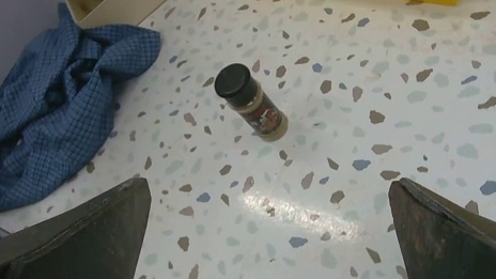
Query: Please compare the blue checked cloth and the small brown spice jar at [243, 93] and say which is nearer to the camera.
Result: the small brown spice jar
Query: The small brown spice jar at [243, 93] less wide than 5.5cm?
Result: yes
